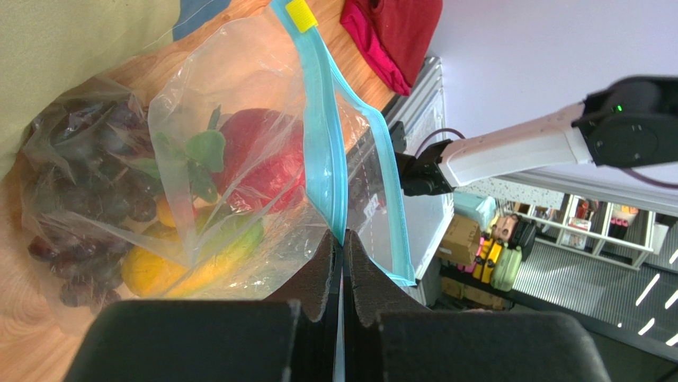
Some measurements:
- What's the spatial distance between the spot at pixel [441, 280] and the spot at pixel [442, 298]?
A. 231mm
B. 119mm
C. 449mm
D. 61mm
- A
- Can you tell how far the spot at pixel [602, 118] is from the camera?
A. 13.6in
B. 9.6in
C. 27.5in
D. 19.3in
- A
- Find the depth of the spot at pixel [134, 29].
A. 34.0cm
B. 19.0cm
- B
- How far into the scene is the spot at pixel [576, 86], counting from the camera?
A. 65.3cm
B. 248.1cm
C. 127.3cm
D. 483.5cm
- A
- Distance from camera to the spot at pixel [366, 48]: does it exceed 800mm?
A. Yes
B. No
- B
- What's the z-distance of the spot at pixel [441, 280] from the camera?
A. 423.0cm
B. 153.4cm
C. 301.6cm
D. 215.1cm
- A
